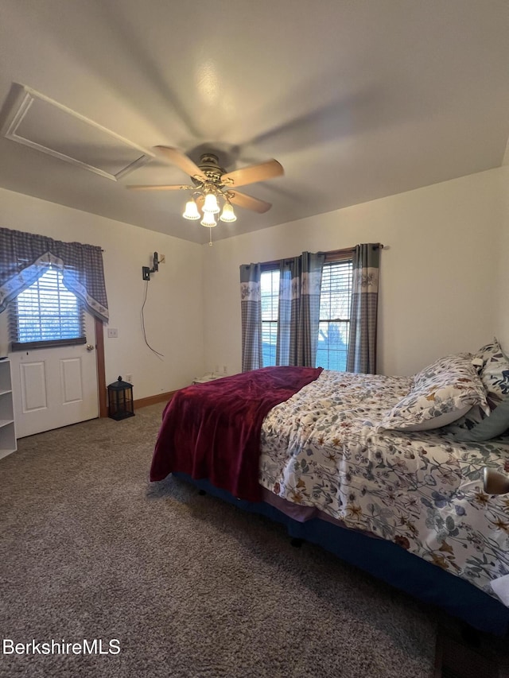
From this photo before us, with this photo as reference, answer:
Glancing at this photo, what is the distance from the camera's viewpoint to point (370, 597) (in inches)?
50.1

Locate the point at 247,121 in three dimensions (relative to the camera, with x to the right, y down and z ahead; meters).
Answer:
(-0.04, -1.41, 1.78)

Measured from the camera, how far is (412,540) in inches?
45.1

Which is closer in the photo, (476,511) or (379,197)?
(476,511)

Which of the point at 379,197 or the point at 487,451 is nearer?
the point at 487,451

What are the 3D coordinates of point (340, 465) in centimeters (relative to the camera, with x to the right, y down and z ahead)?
(41, 60, 131)

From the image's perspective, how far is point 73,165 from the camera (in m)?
2.28

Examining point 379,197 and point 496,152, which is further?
point 379,197

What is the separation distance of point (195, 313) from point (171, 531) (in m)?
3.41

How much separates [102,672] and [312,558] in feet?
3.25

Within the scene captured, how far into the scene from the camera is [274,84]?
4.98 ft

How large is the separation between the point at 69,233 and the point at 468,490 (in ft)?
13.3

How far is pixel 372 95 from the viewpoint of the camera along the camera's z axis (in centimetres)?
160

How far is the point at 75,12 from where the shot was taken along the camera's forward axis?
1.16 meters

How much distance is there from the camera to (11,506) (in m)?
1.87

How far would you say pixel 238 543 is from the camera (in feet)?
5.17

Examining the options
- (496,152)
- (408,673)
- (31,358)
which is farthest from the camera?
(31,358)

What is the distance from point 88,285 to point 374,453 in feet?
11.3

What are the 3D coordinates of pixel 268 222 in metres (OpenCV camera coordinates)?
(0.18, -1.55, 3.64)

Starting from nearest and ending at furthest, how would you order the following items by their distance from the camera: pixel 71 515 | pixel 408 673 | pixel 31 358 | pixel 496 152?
pixel 408 673 → pixel 71 515 → pixel 496 152 → pixel 31 358

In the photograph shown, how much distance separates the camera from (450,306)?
8.73 feet

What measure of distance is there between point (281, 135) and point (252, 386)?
72.5 inches

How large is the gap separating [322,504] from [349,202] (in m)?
2.98
